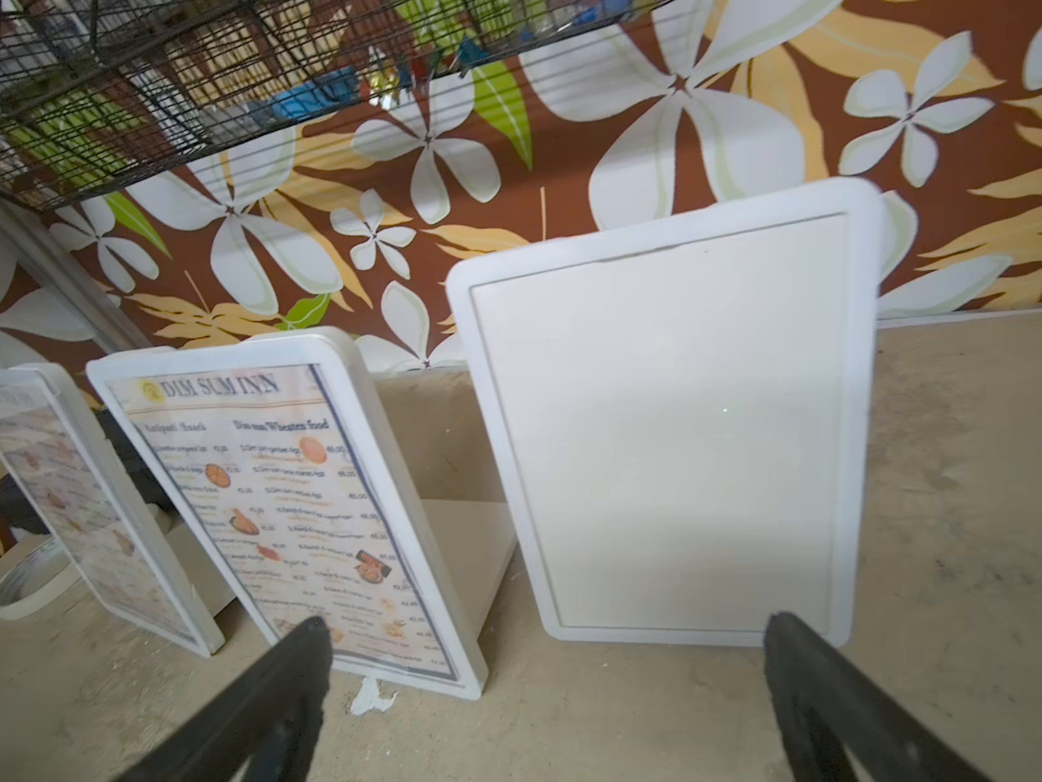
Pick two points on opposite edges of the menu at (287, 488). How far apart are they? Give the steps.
True span ≈ 19.5 cm
Endpoints: (209, 373), (410, 671)
Span in pixels = sqrt((410 - 209)^2 + (671 - 373)^2) = 359 px
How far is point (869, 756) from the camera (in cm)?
6.6
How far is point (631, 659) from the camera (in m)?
0.261
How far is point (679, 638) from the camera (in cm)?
25.8
